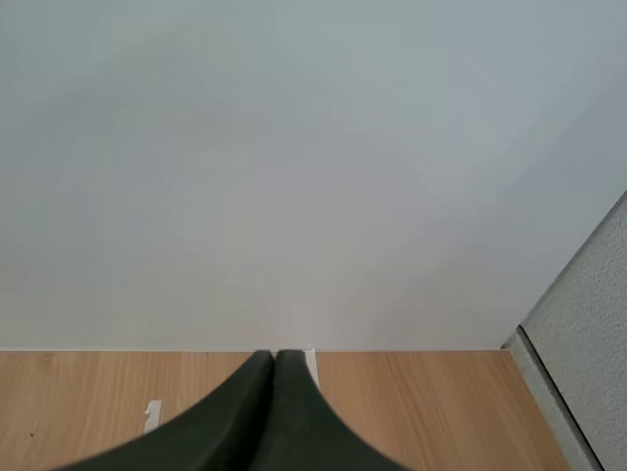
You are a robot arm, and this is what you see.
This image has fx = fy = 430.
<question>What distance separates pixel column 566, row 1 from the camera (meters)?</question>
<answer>about 0.273 m</answer>
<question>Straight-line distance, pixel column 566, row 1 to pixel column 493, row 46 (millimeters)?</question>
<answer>about 51 mm</answer>
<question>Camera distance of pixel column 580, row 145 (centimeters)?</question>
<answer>about 35.2 cm</answer>
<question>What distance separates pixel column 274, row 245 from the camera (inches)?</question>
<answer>about 15.1 in</answer>
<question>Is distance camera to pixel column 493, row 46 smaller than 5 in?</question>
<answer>no</answer>
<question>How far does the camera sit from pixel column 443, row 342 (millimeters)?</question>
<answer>about 525 mm</answer>
